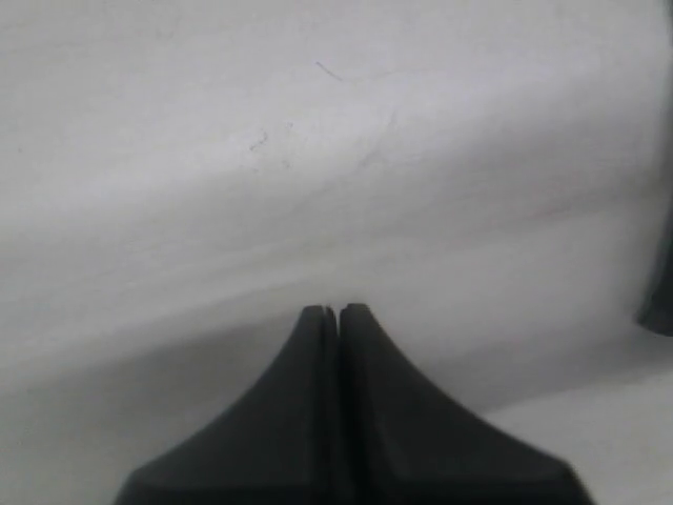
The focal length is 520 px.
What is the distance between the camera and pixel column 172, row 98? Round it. 7 inches
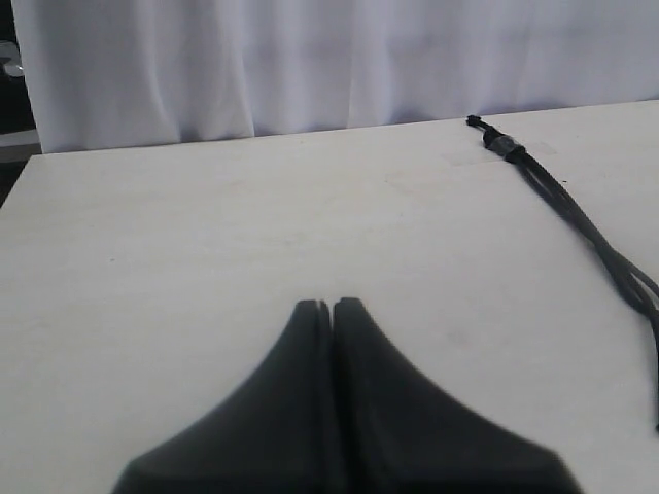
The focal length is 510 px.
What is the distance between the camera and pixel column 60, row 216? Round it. 21 inches
